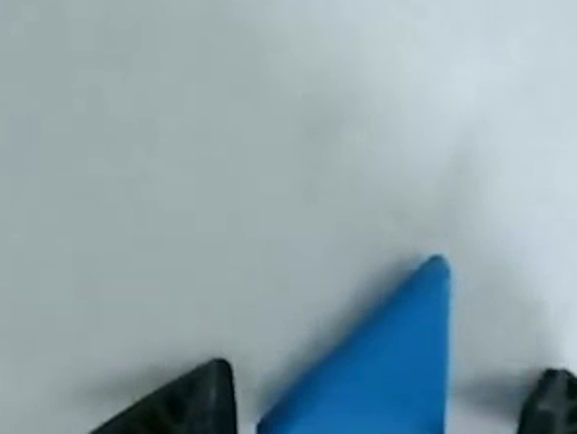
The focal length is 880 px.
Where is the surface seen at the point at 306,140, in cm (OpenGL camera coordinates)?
(0.3, 1.2, -13.3)

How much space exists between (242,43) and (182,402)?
5.2 cm

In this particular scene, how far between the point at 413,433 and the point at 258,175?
1.81 inches

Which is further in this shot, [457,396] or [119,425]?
[457,396]

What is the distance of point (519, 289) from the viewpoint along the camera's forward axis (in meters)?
0.14

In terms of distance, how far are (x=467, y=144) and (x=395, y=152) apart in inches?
0.43

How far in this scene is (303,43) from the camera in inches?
5.12

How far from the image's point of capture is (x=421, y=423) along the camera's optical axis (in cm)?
13.5

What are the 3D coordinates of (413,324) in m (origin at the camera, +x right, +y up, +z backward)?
(0.018, -0.016, -0.130)

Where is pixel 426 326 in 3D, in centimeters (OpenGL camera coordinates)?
(2.1, -1.6, -13.1)

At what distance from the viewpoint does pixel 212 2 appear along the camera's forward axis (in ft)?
0.42

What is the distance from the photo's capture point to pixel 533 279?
14.1 cm

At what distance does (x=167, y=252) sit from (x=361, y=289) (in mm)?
31

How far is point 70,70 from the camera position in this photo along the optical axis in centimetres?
12.9

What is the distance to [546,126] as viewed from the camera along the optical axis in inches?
5.32

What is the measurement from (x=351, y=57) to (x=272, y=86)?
1.2 centimetres

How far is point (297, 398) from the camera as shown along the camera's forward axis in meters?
0.14

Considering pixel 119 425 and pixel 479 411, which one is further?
pixel 479 411

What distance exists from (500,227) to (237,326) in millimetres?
44

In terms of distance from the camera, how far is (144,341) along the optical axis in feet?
0.46
